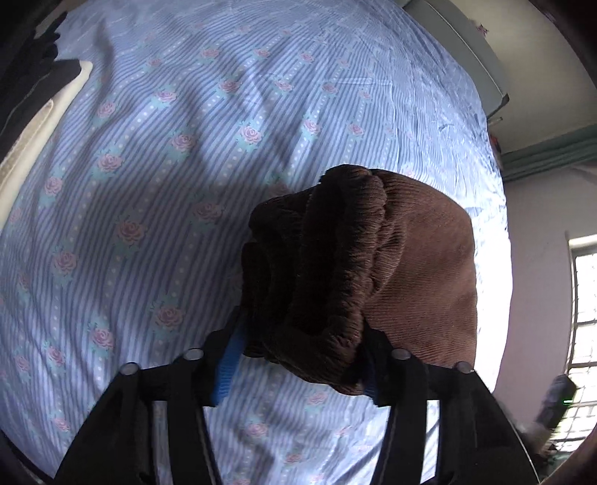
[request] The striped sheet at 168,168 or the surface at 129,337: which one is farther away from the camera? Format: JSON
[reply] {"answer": "striped sheet at 168,168"}
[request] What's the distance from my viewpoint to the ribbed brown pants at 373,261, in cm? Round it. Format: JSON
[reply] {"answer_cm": 10}
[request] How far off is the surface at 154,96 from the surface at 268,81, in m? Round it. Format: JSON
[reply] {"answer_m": 0.12}
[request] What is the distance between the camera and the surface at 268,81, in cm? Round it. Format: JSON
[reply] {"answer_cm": 20}
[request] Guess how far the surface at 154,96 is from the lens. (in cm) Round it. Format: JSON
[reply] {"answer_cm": 15}
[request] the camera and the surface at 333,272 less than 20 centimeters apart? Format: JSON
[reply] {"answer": true}
